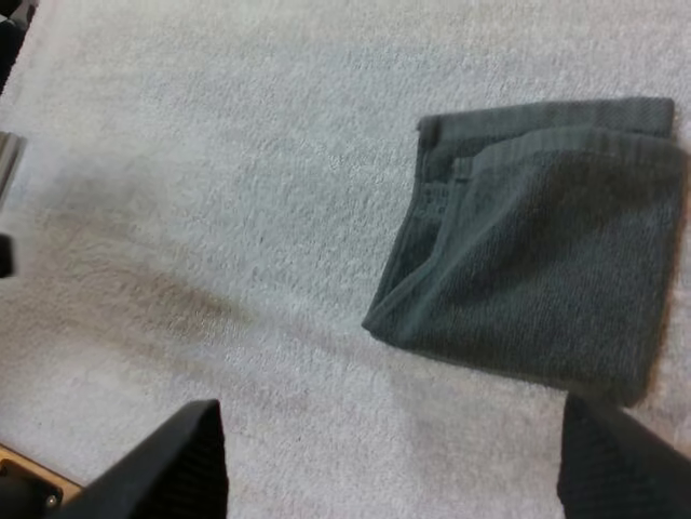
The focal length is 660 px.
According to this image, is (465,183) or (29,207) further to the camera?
(29,207)

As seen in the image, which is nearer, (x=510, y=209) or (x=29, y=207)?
(x=510, y=209)

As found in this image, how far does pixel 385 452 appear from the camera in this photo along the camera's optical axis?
382mm

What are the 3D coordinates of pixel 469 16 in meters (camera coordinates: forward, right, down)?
(0.433, 0.076, -0.165)

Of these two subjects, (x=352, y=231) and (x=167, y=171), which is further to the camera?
(x=167, y=171)

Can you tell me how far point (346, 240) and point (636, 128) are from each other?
184 millimetres

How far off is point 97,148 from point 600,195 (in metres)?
0.425

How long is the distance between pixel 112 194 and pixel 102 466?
0.716 feet

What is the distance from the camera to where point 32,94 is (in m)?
0.644

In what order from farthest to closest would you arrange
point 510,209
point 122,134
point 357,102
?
1. point 122,134
2. point 357,102
3. point 510,209

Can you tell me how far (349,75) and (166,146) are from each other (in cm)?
16.8

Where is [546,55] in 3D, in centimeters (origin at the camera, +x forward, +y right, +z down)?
(39.9, 11.7, -12.9)

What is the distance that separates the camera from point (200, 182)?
0.509 meters

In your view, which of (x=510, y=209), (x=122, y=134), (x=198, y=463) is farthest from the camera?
(x=122, y=134)

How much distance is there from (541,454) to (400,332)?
4.07 inches

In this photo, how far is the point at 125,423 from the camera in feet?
1.577

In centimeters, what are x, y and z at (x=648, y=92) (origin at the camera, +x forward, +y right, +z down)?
(36.5, 16.2, -9.7)

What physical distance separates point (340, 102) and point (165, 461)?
0.405 metres

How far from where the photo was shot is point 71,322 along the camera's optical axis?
0.535m

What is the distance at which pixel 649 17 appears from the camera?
1.230 feet

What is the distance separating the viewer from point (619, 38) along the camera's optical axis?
0.380m

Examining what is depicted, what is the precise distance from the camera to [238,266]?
470 millimetres

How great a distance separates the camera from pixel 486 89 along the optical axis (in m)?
0.413
